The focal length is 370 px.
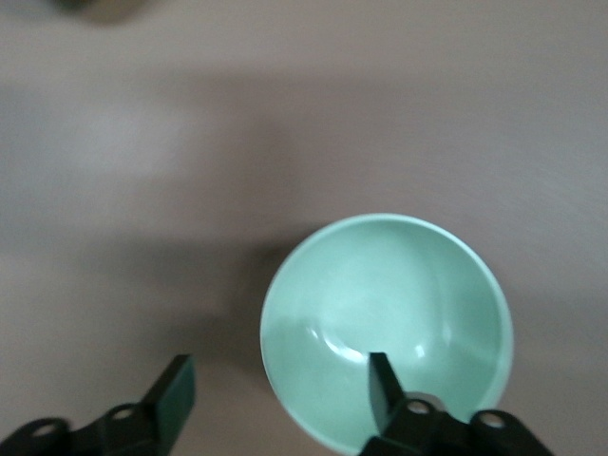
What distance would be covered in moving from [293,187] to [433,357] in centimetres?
14.0

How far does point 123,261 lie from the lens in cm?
26.2

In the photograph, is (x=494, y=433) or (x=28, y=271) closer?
(x=494, y=433)

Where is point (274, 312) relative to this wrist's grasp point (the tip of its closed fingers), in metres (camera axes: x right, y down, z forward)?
(-0.008, -0.012, 0.050)

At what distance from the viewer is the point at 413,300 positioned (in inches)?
9.07

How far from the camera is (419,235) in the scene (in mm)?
214

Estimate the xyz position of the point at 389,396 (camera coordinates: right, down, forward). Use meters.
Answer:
(0.027, 0.054, 0.118)

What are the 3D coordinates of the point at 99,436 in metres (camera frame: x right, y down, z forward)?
(-0.057, 0.057, 0.101)

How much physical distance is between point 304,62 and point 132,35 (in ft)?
0.430

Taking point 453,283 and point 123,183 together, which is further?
point 123,183

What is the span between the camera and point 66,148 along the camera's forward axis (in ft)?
0.891

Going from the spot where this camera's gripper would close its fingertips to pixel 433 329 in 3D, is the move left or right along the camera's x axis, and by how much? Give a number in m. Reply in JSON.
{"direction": "right", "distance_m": 0.090}

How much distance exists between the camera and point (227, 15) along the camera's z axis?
255 mm

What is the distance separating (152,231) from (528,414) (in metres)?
0.280

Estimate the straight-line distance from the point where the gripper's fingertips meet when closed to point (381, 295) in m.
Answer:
0.093

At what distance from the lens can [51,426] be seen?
10.1 cm

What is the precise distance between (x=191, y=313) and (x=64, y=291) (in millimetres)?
102

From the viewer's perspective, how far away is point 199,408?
10.05 inches

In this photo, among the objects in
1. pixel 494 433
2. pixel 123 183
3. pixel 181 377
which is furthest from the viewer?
pixel 123 183

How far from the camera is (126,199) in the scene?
263 mm

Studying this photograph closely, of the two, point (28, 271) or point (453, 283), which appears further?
point (28, 271)

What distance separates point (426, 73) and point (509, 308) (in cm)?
16.1

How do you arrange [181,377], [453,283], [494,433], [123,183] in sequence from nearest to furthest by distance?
[494,433]
[181,377]
[453,283]
[123,183]

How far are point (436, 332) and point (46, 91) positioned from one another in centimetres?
32.8

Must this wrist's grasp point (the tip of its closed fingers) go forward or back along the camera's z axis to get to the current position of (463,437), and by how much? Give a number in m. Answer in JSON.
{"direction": "back", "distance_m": 0.062}

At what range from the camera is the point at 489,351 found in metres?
0.203

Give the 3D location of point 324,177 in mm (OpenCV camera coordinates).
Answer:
(12, -35, 246)
